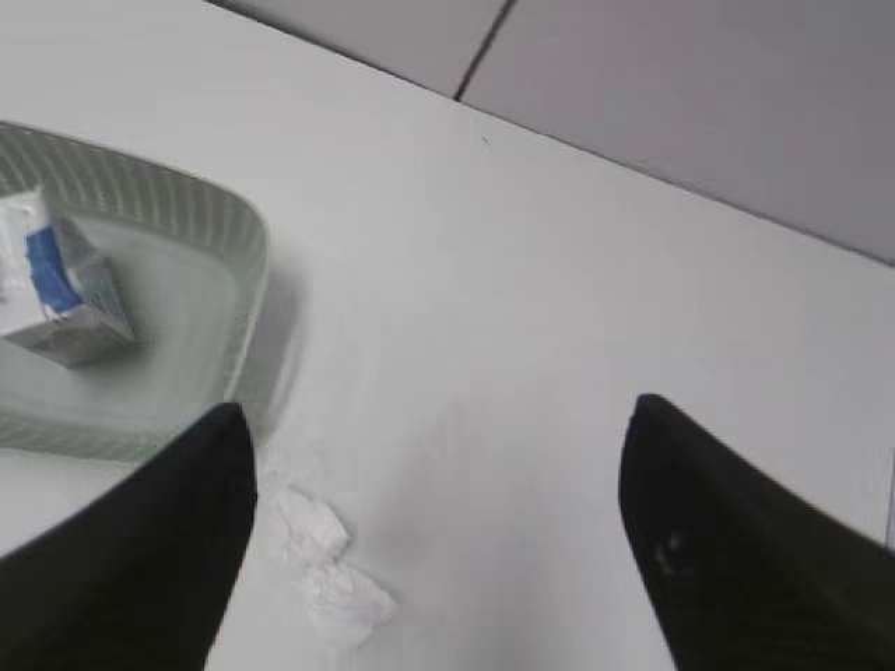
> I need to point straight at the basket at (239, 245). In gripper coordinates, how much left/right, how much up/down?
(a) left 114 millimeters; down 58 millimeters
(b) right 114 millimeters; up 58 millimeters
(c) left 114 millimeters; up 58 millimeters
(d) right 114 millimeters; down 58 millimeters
(a) left 114 millimeters; down 58 millimeters
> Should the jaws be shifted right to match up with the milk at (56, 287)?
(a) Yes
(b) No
(b) No
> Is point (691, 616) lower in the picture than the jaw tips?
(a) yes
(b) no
(a) yes
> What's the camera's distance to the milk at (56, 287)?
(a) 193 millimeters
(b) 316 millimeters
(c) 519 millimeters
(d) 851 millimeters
(b) 316 millimeters
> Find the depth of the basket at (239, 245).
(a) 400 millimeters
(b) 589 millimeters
(a) 400 millimeters
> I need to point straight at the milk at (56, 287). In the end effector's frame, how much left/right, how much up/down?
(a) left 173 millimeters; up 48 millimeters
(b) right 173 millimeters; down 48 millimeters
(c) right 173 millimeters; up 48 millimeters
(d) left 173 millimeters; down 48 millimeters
(d) left 173 millimeters; down 48 millimeters
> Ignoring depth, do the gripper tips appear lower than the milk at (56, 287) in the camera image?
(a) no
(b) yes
(b) yes
